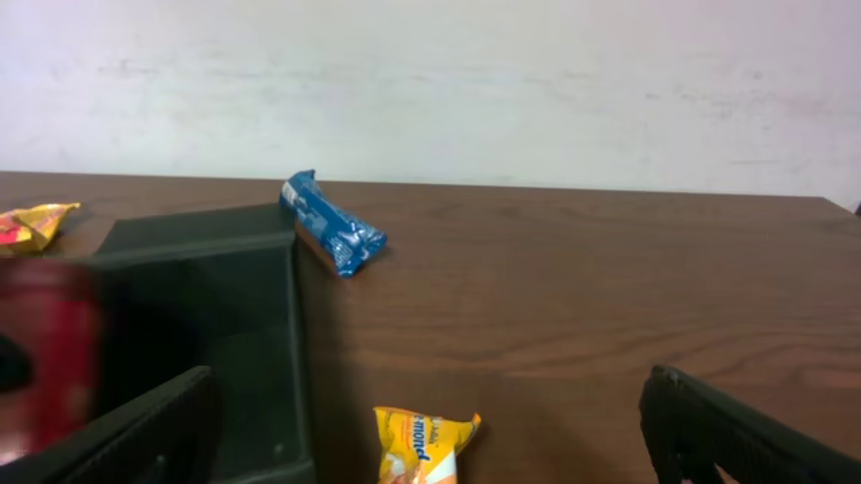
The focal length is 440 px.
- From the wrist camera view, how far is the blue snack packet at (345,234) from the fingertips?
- 343 millimetres from the fingertips.
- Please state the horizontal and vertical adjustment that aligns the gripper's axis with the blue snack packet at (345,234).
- You'd move 82 millimetres to the left and 101 millimetres down.
